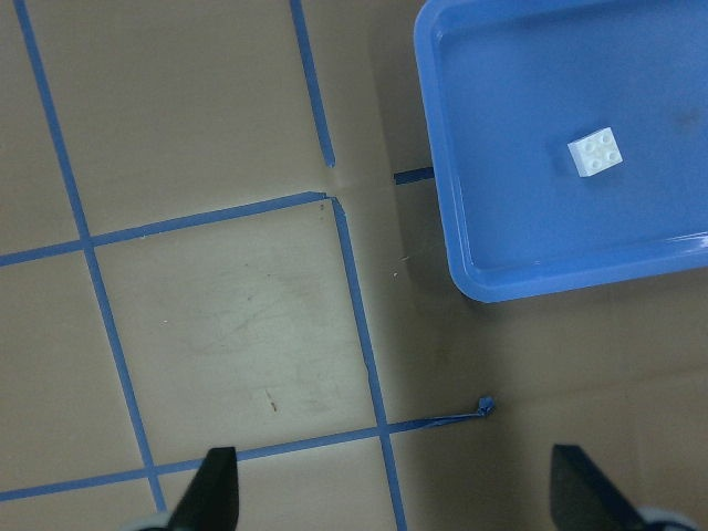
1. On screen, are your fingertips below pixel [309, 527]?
No.
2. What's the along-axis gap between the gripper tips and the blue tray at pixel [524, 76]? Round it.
Approx. 32 centimetres.
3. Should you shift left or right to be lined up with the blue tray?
Right.
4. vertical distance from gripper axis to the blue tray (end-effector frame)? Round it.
Up 19 centimetres.
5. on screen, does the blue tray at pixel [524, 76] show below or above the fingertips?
Above.
